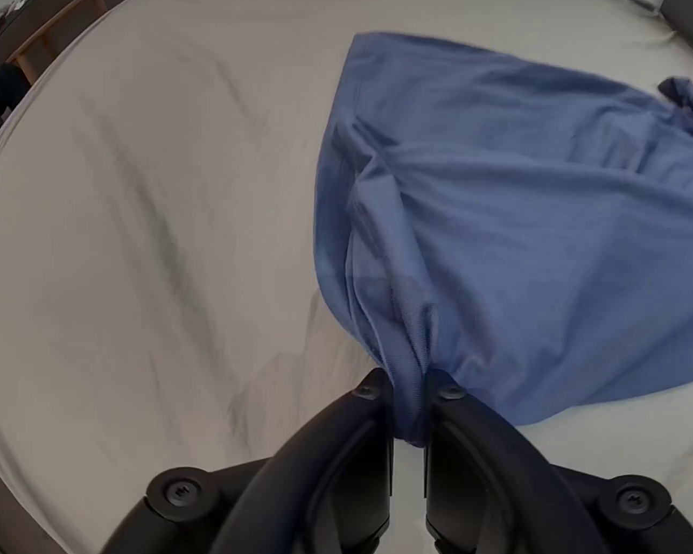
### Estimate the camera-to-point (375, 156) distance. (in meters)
0.179m

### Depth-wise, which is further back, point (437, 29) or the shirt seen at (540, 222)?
point (437, 29)

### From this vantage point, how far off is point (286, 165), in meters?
0.201m

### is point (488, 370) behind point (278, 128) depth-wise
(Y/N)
N

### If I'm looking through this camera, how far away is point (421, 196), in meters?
0.176m

